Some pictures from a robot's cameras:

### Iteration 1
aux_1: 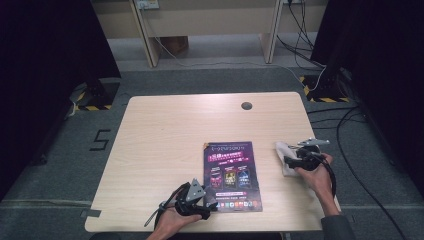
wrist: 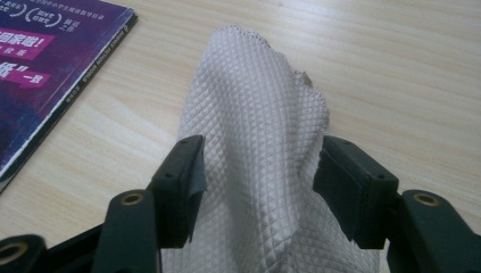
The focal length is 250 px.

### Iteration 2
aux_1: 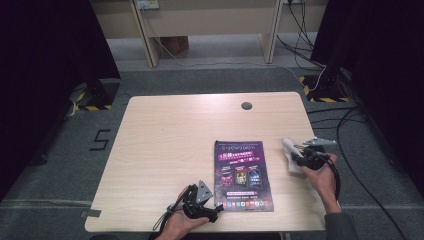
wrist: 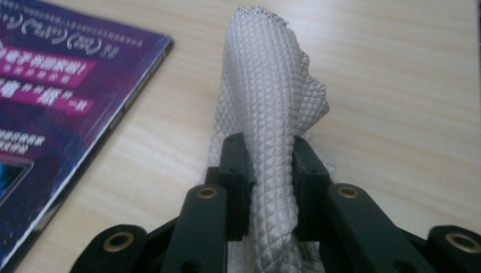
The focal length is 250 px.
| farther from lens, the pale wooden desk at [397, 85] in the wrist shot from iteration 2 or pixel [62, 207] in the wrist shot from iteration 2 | The pale wooden desk at [397, 85] in the wrist shot from iteration 2 |
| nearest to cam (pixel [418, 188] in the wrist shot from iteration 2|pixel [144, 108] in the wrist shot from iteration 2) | Pixel [418, 188] in the wrist shot from iteration 2 |
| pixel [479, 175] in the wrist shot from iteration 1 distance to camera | 5.1 in |
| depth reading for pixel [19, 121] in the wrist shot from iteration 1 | 5.6 in |
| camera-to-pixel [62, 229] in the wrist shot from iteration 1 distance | 4.8 in |
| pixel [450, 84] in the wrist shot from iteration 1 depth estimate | 6.1 in |
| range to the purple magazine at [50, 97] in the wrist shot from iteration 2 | 6.4 in |
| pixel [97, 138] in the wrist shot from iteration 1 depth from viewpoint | 5.7 in |
